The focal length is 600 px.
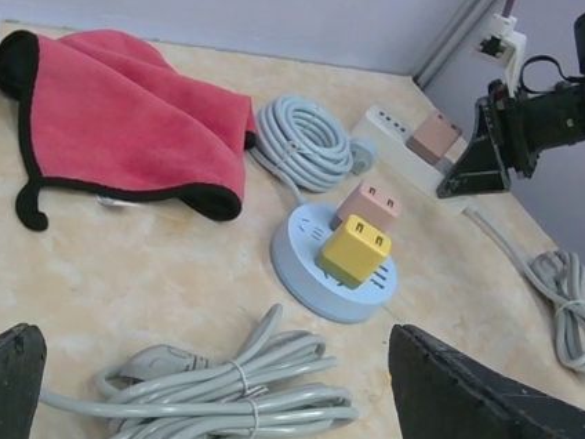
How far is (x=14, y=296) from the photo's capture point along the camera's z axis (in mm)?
352

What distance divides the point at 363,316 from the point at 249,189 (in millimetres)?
156

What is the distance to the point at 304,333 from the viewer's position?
1.407 feet

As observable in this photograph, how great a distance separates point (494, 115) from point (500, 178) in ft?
0.225

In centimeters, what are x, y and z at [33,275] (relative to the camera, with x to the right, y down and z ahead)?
(-16.9, 3.6, 36.9)

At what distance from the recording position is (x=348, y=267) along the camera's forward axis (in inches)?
18.38

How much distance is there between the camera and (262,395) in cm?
36.7

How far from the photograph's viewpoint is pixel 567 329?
2.122ft

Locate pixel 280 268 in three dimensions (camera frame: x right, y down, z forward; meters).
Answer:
(-0.011, 0.040, 0.482)

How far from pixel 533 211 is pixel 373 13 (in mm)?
363

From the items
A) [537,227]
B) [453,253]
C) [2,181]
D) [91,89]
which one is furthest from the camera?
[537,227]

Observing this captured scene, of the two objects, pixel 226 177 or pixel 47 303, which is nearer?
pixel 47 303

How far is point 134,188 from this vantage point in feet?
1.521

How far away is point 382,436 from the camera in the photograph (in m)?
0.433

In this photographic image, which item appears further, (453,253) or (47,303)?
(453,253)

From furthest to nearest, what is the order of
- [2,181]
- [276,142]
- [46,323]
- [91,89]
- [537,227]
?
[537,227] > [276,142] > [91,89] > [2,181] > [46,323]

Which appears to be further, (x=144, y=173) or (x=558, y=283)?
(x=558, y=283)

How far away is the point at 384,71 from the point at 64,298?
28.30 inches

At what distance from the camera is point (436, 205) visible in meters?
0.718

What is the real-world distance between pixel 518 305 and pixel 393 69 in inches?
18.20

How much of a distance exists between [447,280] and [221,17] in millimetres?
394

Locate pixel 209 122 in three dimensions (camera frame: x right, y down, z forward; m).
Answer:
(-0.076, -0.087, 0.537)

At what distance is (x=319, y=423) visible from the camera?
36.6cm
